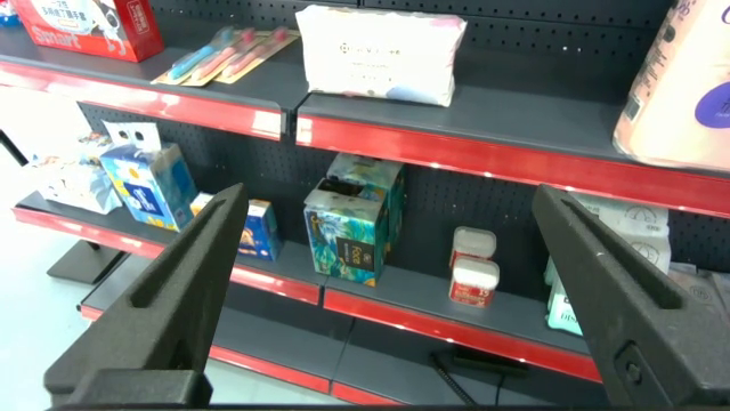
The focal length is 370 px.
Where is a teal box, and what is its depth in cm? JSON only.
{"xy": [151, 177], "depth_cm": 72.7}
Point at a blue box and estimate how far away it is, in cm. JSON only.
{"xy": [259, 244], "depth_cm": 74.5}
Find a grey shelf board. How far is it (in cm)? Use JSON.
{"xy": [272, 87], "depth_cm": 52.1}
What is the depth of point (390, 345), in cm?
100.1
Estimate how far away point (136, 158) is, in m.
0.73
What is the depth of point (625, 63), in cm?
57.2
